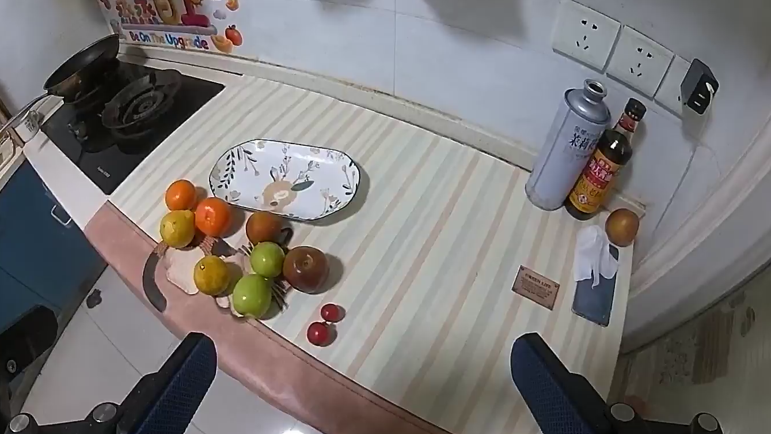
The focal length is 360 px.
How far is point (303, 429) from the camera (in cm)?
108.0
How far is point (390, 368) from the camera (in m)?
0.45
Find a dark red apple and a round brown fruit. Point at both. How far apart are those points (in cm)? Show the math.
Dark red apple: pixel (306, 269), depth ~ 48.0 cm
Round brown fruit: pixel (622, 226), depth ~ 50.3 cm
Difference in the image plane ~ 53.6 cm
Depth difference = 50.3 - 48.0 = 2.3 cm
Distance = sqrt(difference in the image plane**2 + depth difference**2) = sqrt(53.6**2 + 2.3**2) = 53.6 cm
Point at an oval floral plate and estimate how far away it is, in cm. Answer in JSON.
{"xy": [288, 180], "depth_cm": 62.5}
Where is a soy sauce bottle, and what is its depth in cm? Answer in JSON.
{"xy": [599, 171], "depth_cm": 47.4}
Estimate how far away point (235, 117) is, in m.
0.74
